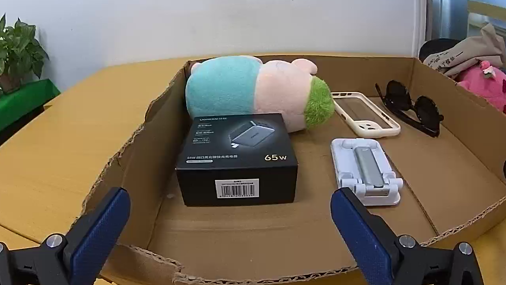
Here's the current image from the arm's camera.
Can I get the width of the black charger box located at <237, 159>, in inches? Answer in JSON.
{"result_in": 3.9}
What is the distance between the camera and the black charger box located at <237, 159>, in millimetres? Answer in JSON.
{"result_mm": 194}
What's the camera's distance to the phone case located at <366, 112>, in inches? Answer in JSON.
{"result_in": 13.8}
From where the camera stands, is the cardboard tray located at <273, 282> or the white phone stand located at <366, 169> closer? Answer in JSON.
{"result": "cardboard tray"}
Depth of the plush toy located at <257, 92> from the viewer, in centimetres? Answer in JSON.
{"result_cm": 26.3}
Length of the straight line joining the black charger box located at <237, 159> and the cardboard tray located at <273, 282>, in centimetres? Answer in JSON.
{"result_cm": 11.5}
